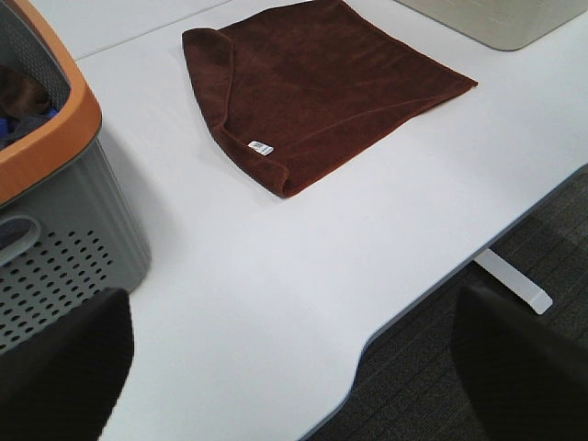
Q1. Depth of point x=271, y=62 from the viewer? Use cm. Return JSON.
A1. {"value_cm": 64.1}

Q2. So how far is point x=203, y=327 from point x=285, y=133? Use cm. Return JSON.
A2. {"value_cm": 25.0}

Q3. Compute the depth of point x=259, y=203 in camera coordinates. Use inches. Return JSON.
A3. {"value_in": 18.7}

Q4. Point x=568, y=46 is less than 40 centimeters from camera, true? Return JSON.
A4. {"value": false}

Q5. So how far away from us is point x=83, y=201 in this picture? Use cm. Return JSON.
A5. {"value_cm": 31.6}

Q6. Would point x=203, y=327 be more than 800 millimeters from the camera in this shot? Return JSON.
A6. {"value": false}

